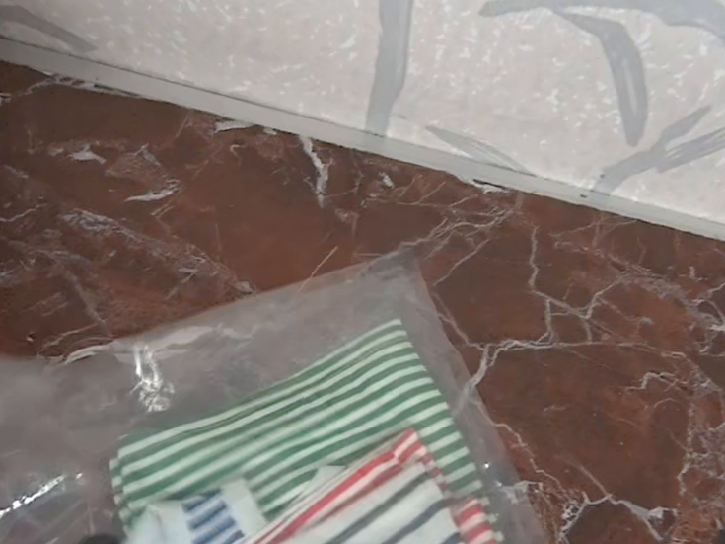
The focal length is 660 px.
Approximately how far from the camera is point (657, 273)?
0.511 meters

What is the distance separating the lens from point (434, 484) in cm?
39.7

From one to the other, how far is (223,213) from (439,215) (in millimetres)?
163

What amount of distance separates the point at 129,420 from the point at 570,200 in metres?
0.359

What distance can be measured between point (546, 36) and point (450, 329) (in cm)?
20.8

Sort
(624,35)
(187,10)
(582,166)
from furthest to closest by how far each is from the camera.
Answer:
(582,166), (187,10), (624,35)

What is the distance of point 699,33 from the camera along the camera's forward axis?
42.4cm

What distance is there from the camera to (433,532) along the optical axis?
1.248 feet

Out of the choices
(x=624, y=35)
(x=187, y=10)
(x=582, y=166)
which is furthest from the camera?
(x=582, y=166)

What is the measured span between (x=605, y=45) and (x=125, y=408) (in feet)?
1.274

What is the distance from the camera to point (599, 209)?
1.753ft

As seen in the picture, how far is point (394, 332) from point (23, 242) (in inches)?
10.12

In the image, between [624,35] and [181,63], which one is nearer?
[624,35]

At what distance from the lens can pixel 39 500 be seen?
1.303ft

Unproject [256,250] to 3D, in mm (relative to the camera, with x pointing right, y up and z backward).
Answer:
(-73, 17, -482)

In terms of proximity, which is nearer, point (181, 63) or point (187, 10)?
point (187, 10)

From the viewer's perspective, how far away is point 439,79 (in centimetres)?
50.4

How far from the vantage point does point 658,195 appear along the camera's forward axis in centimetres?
55.6

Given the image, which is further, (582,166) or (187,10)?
(582,166)

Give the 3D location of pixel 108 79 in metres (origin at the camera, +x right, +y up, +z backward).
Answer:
(-0.203, 0.148, -0.537)

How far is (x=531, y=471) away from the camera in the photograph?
43.4cm

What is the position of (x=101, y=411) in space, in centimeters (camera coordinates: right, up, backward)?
(-15.4, -7.5, -42.2)

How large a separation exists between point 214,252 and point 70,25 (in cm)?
22.6
